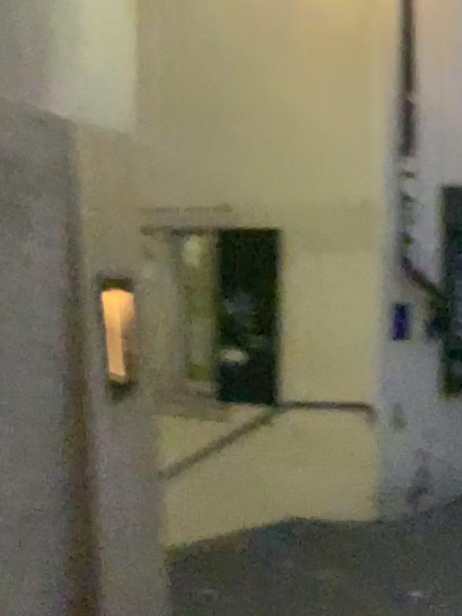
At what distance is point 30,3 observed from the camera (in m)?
3.60

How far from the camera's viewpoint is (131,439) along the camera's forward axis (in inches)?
174

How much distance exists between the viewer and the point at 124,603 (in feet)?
14.2

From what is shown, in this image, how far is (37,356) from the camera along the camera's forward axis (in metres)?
3.77

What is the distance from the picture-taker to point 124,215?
4.69m

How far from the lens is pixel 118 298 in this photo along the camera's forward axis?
173 inches
